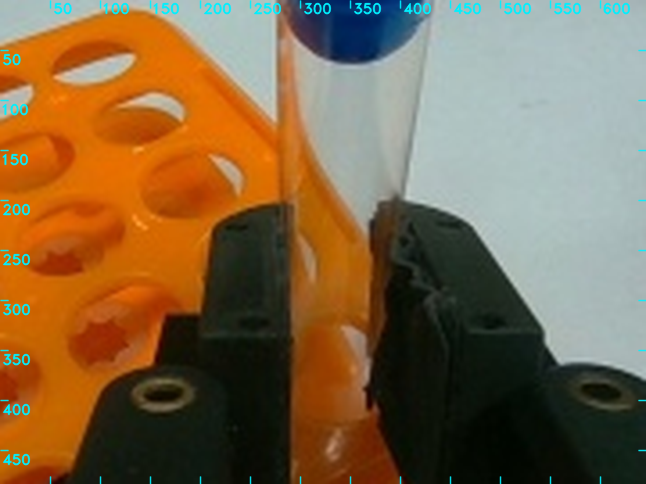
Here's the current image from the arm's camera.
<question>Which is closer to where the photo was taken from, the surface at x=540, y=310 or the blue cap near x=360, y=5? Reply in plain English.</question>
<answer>The blue cap near x=360, y=5, by the look of it.</answer>
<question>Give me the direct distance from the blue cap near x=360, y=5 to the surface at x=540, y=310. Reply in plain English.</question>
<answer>Straight line: 133 millimetres.</answer>
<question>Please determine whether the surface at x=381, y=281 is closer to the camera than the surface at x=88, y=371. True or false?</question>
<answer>True.</answer>
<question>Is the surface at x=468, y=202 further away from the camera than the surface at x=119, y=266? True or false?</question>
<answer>True.</answer>
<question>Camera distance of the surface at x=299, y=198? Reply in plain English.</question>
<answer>73 millimetres, roughly.</answer>
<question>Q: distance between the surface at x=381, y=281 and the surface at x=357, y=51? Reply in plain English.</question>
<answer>They're about 28 millimetres apart.</answer>
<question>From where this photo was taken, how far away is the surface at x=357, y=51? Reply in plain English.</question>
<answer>The depth is 61 millimetres.</answer>
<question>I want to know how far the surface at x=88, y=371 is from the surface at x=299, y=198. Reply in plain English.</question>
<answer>roughly 54 millimetres</answer>
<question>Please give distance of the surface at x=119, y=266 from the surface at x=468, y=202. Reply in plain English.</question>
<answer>About 105 millimetres apart.</answer>
